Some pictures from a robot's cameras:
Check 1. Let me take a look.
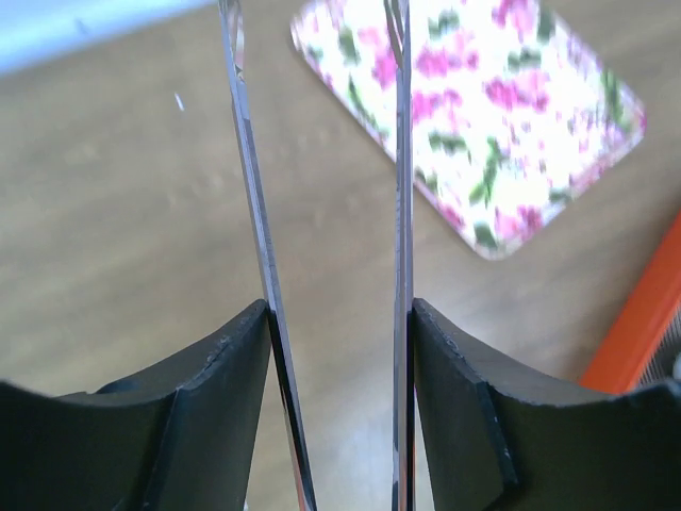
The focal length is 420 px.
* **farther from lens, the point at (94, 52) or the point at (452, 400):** the point at (94, 52)
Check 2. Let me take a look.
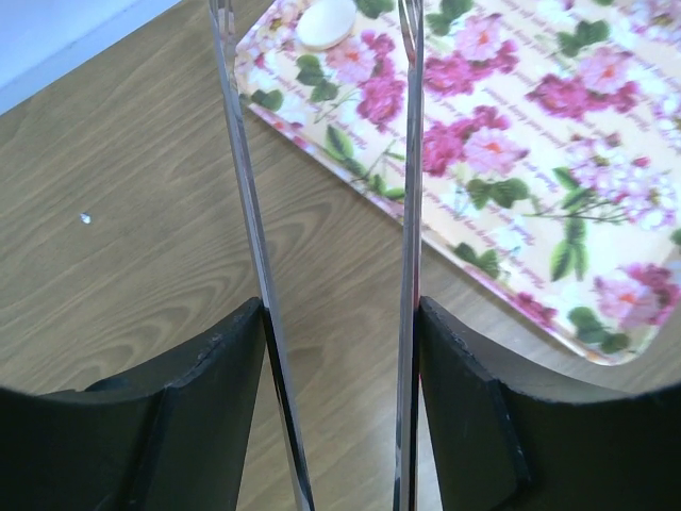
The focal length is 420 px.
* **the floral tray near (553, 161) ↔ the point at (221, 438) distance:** 9.6 inches
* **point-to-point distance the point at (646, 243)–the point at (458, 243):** 4.4 inches
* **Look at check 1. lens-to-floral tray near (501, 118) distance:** 15.6 inches
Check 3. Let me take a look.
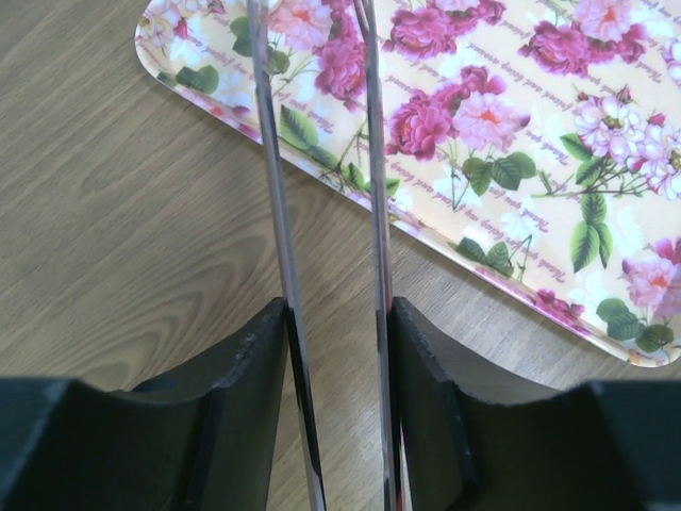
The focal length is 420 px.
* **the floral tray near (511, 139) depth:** 8.2 inches
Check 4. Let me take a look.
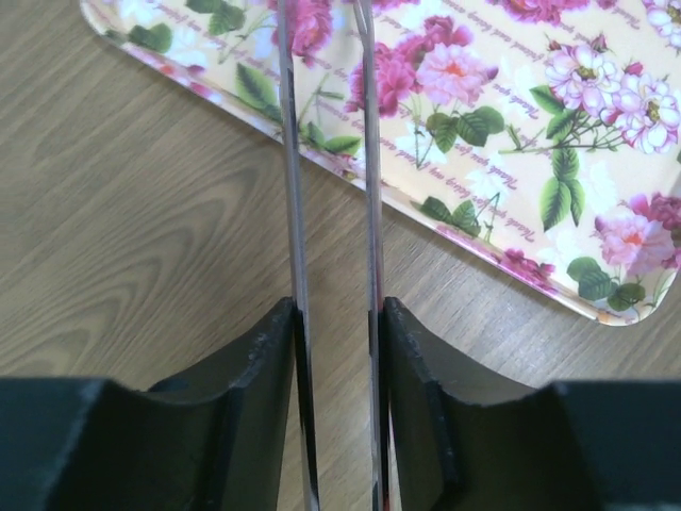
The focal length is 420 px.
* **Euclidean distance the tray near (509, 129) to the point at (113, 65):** 7.6 inches
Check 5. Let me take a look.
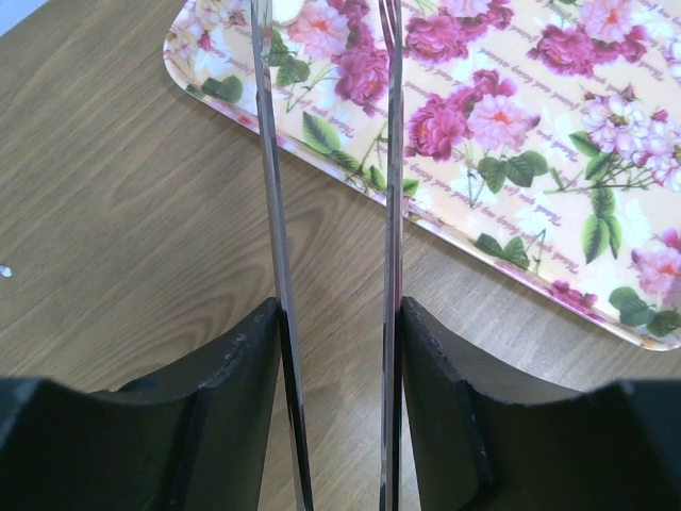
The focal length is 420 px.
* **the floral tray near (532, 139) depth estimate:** 8.6 inches
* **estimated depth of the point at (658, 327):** 8.3 inches
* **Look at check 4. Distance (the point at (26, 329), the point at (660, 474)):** 9.2 inches
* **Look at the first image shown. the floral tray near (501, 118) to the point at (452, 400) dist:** 14.5 inches
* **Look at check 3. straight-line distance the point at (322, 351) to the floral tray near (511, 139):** 5.5 inches
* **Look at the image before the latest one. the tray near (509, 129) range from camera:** 7.8 inches
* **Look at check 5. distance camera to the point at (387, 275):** 8.3 inches
